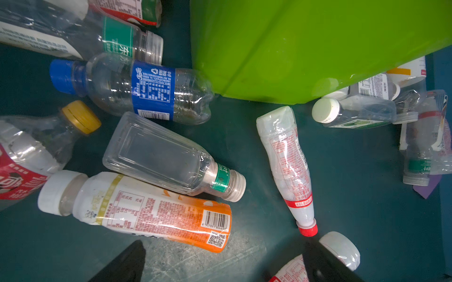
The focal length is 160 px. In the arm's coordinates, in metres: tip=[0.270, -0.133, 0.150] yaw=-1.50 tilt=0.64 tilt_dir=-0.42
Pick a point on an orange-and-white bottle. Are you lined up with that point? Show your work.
Orange-and-white bottle: pixel (159, 212)
Where the gripper would land if it went straight down: (194, 210)
Error right in the picture: about -0.037 m
Error up in the picture: about 0.002 m
Picture right, in the arm's axes = (cos(yaw), sin(yaw)) = (cos(-1.50), sin(-1.50)) = (0.071, -0.997)
Picture up, in the arm's axes = (-sin(yaw), cos(yaw)) = (0.997, 0.071)
Move = error right * picture right + error up * picture up = -0.037 * (0.071, -0.997) + 0.002 * (0.997, 0.071) = (-0.001, 0.037) m
New position = tip + move = (0.270, -0.133) + (-0.001, 0.037) = (0.269, -0.096) m
Length of the move = sqrt((-0.001)^2 + 0.037^2) = 0.037 m
Lined up (within 0.02 m)? 0.037 >= 0.02, so no
